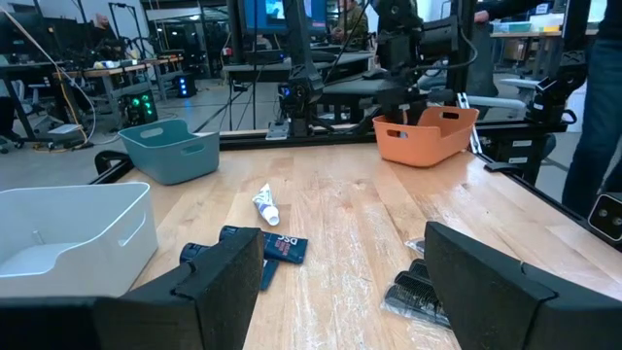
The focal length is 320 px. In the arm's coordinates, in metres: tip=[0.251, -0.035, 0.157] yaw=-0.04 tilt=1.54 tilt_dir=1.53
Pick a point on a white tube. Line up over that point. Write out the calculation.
White tube: at (262, 199)
Spot straight below the gripper: below the image
Error right in the image ≈ -0.092 m
Error up in the image ≈ 0.324 m
Image right, in the arm's axes = (cos(yaw), sin(yaw)) = (cos(-0.04), sin(-0.04)) = (0.999, -0.040)
Image up, in the arm's axes = (-sin(yaw), cos(yaw)) = (0.040, 0.999)
Move = error right × image right + error up × image up = -0.092 × (0.999, -0.040) + 0.324 × (0.040, 0.999) = (-0.079, 0.327) m
Goal = tip + move = (0.251, -0.035) + (-0.079, 0.327) = (0.172, 0.292) m
Length of the move = √((-0.079)² + 0.327²) = 0.336 m
Lined up already (within 0.02 m)? 0.336 ≥ 0.02, so no
